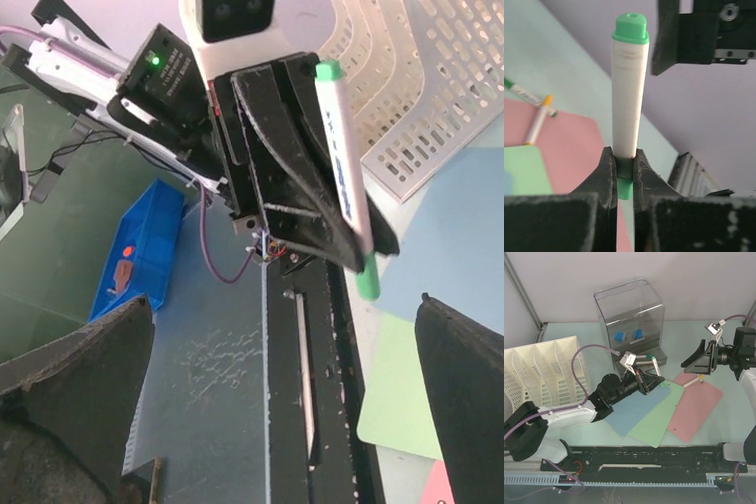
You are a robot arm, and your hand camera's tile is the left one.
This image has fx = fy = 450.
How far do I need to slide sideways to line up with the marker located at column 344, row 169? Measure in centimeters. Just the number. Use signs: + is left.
-2.7
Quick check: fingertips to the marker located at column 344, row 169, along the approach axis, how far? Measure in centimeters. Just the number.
7.5
